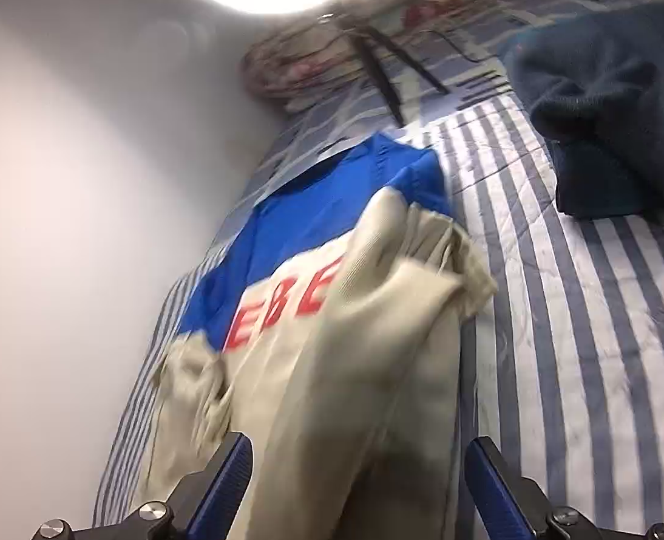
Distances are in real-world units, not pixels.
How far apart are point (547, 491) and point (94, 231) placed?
0.697m

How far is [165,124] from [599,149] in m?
0.837

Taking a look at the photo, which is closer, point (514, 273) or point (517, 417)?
point (517, 417)

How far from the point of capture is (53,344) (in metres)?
0.450

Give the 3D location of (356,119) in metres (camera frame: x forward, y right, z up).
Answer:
(0.584, 0.037, 0.250)

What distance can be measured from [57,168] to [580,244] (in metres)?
0.739

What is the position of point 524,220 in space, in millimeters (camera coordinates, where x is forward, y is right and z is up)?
(212, 119, 35)

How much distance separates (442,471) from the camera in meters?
0.133

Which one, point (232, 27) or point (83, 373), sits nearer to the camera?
point (83, 373)

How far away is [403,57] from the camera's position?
0.486 metres

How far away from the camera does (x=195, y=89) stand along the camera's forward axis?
0.868 meters

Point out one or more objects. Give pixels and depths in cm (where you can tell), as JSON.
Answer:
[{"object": "white wall", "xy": [17, 220]}, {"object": "striped sheet", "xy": [655, 373], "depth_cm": 10.7}]

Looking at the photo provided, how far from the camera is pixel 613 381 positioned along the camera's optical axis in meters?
0.119

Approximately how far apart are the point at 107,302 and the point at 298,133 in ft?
1.673

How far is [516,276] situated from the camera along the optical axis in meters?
0.189

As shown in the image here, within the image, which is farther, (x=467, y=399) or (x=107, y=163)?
(x=107, y=163)

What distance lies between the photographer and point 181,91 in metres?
0.826

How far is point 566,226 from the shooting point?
0.616ft
